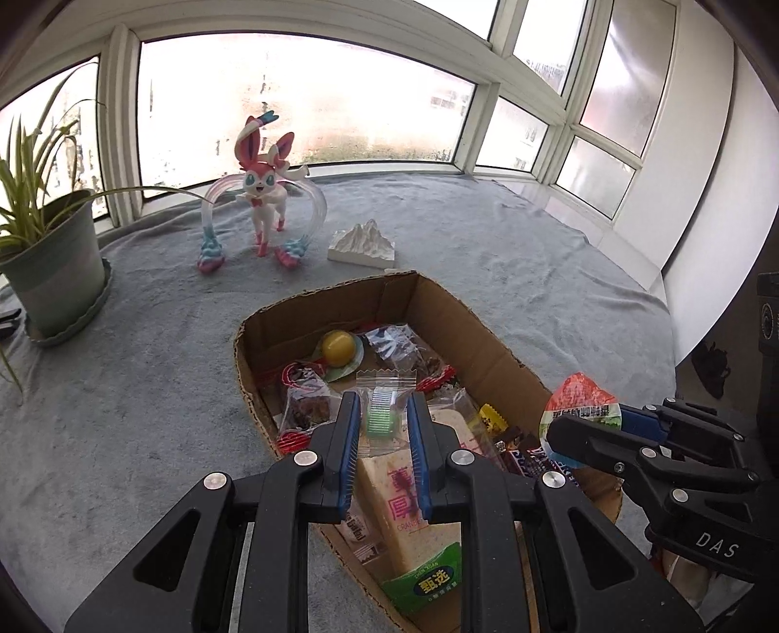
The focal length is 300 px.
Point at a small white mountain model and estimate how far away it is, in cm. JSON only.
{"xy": [363, 245], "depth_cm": 35.6}
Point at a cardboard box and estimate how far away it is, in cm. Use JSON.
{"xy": [282, 332], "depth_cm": 21.4}
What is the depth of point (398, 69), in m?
0.491
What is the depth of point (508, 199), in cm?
76.2
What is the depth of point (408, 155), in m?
0.708
